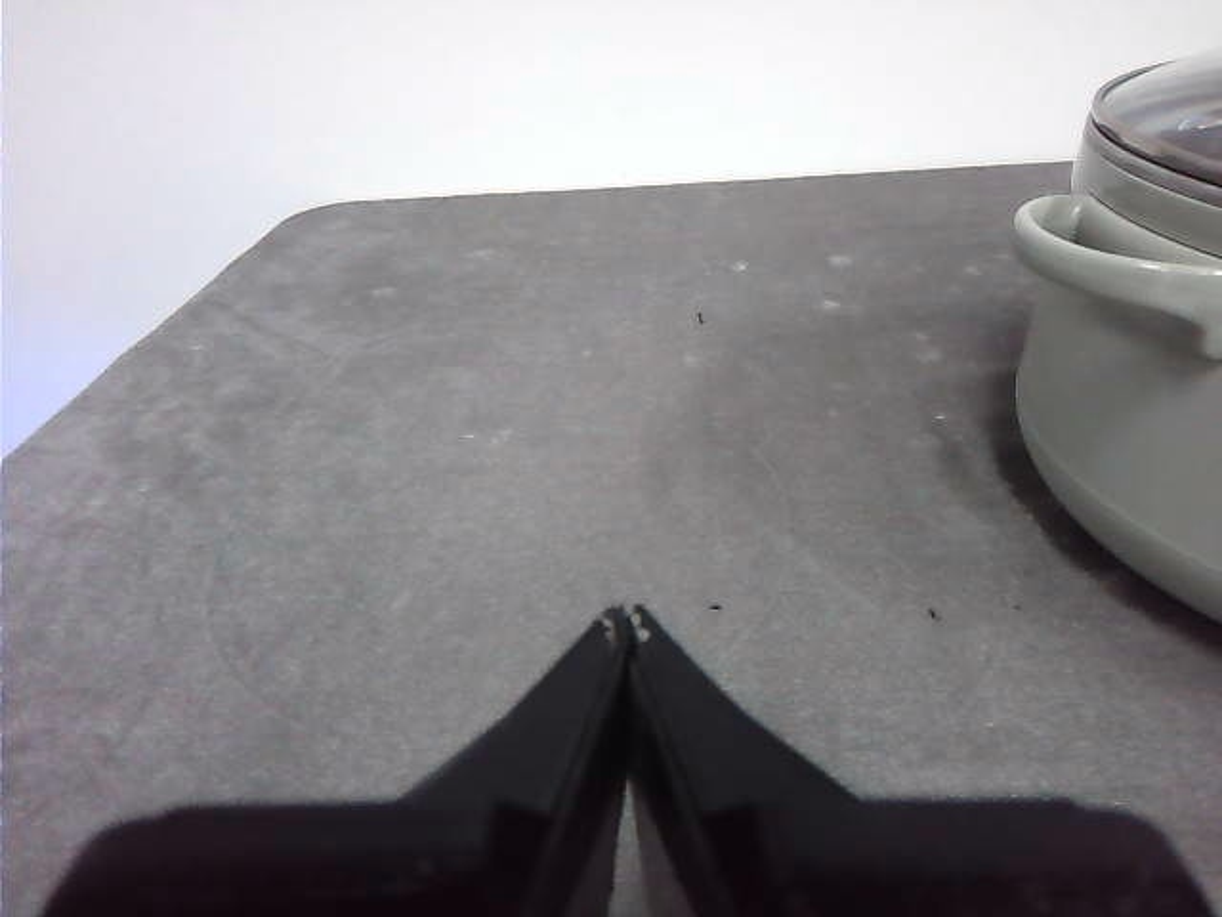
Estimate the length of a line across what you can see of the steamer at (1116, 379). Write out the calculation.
Actual span ≈ 17.5 cm
Edge pixels: (1116, 79), (1116, 554)
Span in pixels = 554 − 79 = 475 px
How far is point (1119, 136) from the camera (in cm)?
26.8
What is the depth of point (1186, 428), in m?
0.25
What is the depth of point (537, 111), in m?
0.74
